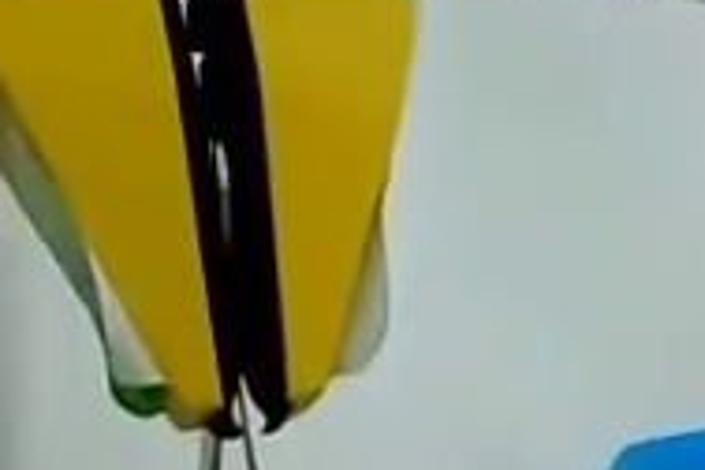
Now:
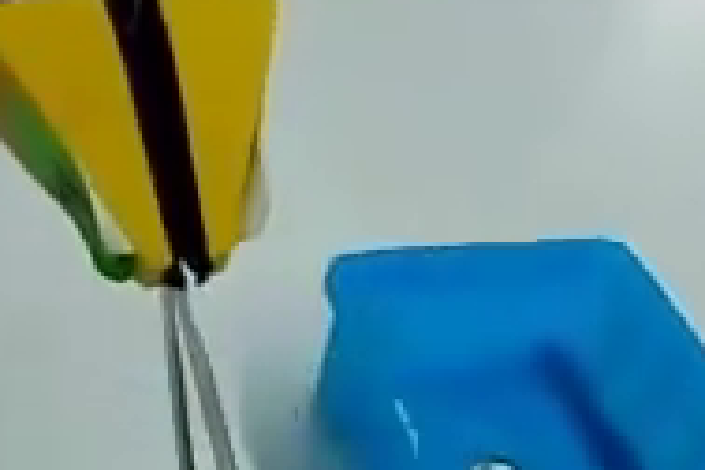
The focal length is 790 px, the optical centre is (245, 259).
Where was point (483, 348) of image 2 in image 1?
out of view
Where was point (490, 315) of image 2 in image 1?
out of view
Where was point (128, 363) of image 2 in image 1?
out of view
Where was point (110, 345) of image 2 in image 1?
out of view
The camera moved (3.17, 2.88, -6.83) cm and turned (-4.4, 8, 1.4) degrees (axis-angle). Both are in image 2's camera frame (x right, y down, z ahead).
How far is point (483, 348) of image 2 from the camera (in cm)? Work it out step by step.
In image 1: out of view, so can't triangulate
Estimated depth ≈ 27.9 cm
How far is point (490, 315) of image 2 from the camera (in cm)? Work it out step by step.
In image 1: out of view, so can't triangulate
Estimated depth ≈ 26.9 cm
